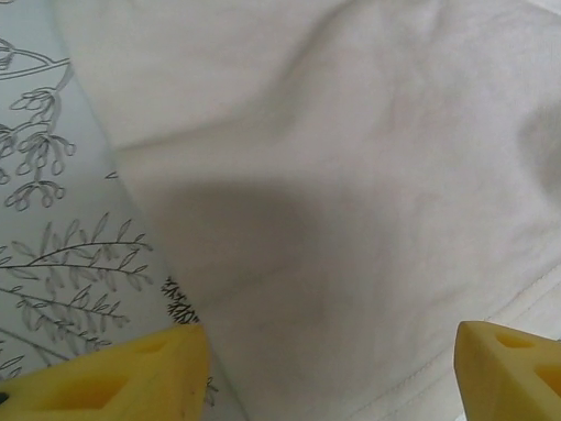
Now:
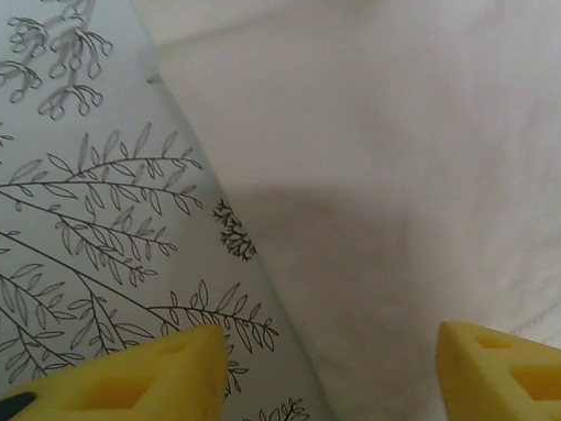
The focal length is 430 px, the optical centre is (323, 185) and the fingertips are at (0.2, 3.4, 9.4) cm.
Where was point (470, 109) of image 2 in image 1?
[371, 198]
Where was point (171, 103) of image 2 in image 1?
[126, 196]
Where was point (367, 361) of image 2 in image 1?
[291, 407]
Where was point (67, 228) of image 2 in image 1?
[28, 306]
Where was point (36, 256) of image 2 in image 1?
out of view
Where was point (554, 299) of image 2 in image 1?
[440, 348]
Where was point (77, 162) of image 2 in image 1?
[40, 247]
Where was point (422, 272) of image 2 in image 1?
[336, 331]
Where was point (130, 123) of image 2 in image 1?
[89, 213]
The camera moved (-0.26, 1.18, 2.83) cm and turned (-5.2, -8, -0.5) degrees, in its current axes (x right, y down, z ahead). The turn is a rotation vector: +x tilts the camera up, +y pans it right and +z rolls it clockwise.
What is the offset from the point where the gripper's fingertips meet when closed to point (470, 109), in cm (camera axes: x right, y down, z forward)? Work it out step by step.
Same point in image 1: (371, 198)
Lens distortion: small
Without the rotation = (371, 198) rotated by (5.2, 8, 0.5) degrees = (433, 159)
Parallax in y = 159 - 109 = 50 px
Pixels from centre = 159 - 185 = -26 px
Depth = (focal length × move down - pixels from centre × move ahead) / parallax = (430 × 1.18 - (-26) × 2.83) / 50 = (507.4 - (-73.58)) / 50 = 580.98 / 50 = 11.6 cm
Right of the camera = (x - centre x) × depth / focal length = (470 - 323) × 11.6 / 430 = 4.0 cm
Down from the camera = (y - centre y) × depth / focal length = (109 - 185) × 11.6 / 430 = -2.1 cm
From the fingertips = (right, down, depth) - fingertips = (4.0, -2.1, 11.6) - (0.2, 3.4, 9.4) = (3.8, -5.5, 2.2) cm
Would closing now pinch that exact spot? no
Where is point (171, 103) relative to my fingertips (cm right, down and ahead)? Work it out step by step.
Same point in image 1: (126, 196)
Lens distortion: small
Without the rotation = (126, 196) rotated by (5.2, 8, 0.5) degrees = (195, 156)
Parallax in y = 156 - 103 = 53 px
Pixels from centre = 156 - 185 = -29 px
Depth = (focal length × move down - pixels from centre × move ahead) / parallax = (430 × 1.18 - (-29) × 2.83) / 53 = (507.4 - (-82.07)) / 53 = 589.47 / 53 = 11.1 cm
Right of the camera = (x - centre x) × depth / focal length = (171 - 323) × 11.1 / 430 = -3.9 cm
Down from the camera = (y - centre y) × depth / focal length = (103 - 185) × 11.1 / 430 = -2.1 cm
From the fingertips = (right, down, depth) - fingertips = (-3.9, -2.1, 11.1) - (0.2, 3.4, 9.4) = (-4.1, -5.5, 1.7) cm
Would closing now pinch that exact spot? no
